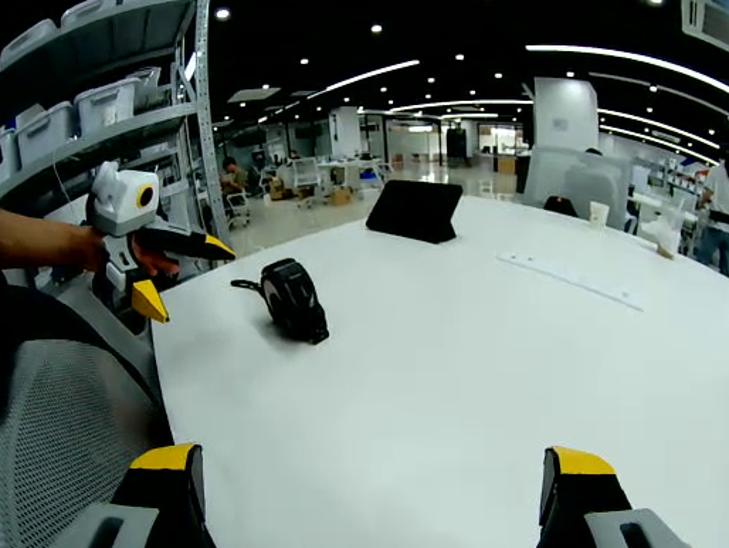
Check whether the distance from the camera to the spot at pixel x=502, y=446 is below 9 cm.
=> no
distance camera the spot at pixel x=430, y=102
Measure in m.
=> 4.969 m
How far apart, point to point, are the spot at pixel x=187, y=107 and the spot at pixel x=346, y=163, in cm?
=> 372.3 cm
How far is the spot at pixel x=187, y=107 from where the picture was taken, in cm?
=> 77.4 cm
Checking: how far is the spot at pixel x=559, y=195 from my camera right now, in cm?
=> 98.9 cm
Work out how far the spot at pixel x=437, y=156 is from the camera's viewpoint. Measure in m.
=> 5.059 m
